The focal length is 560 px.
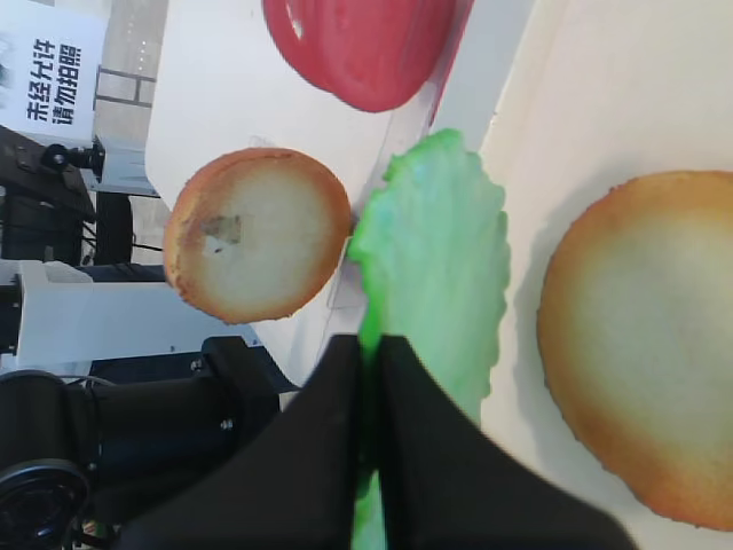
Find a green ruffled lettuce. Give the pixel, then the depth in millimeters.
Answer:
(441,242), 145 millimeters

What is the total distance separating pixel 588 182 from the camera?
0.201 meters

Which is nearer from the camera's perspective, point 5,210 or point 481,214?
point 481,214

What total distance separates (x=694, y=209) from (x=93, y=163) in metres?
1.060

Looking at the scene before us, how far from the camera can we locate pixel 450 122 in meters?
0.230

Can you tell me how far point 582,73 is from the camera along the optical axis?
0.205 metres

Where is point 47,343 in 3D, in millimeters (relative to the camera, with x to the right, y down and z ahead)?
(-453, 120, 792)

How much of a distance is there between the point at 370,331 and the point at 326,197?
17.2cm

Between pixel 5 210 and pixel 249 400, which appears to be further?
pixel 5 210

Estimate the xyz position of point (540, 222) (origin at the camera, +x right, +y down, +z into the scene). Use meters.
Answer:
(0.066, -0.013, 0.217)

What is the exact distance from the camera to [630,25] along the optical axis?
19.1 centimetres

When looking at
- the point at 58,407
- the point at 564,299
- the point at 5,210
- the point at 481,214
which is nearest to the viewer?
the point at 481,214

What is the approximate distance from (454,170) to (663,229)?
2.66 inches

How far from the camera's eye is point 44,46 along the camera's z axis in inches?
78.94

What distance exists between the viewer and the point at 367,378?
0.366 feet

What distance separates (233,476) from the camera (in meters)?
0.067

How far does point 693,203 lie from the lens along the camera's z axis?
0.159 meters

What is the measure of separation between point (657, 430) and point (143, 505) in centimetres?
34.4
